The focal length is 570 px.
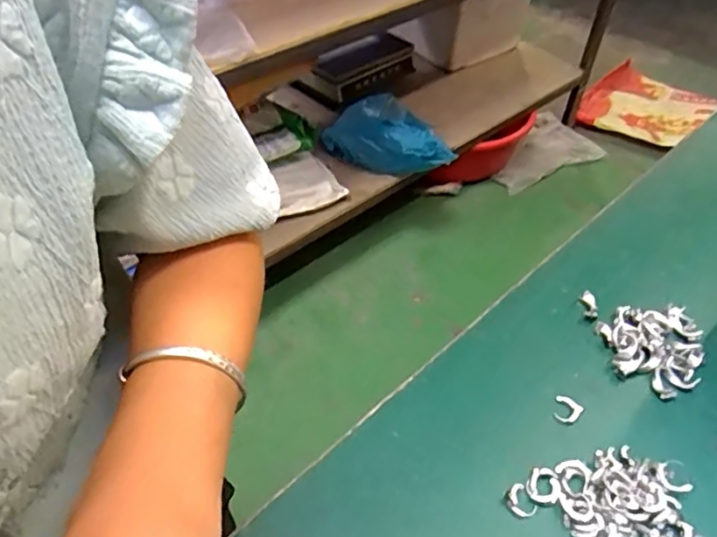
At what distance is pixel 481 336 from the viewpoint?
323 mm

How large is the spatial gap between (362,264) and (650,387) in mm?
1019

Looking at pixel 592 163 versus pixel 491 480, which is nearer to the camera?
pixel 491 480

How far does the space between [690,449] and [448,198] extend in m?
1.23

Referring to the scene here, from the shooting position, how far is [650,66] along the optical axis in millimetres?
1878

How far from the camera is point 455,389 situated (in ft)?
0.98

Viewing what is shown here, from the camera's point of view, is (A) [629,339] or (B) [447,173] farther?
(B) [447,173]

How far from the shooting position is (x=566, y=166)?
1.57m

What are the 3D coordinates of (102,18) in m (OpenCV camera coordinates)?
(-0.090, -0.088, 0.199)

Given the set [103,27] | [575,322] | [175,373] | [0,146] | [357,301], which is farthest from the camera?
[357,301]

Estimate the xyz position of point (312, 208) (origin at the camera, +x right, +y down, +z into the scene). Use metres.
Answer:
(-0.093, -0.120, 1.140)

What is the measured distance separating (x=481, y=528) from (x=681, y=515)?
87 mm

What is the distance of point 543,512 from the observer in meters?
0.26

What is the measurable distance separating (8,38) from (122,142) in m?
0.05

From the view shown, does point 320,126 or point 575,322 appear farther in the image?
point 320,126

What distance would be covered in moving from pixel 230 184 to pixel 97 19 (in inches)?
4.47

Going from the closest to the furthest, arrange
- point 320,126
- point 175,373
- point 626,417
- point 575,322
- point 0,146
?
point 0,146
point 175,373
point 626,417
point 575,322
point 320,126

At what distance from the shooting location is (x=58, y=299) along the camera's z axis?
0.20 meters

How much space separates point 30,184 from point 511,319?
25.2 cm

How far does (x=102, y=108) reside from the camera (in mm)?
214

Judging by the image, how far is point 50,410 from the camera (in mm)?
224

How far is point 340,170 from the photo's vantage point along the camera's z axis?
4.130 feet

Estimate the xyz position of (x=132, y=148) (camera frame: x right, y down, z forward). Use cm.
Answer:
(-8.7, -4.6, 21.8)
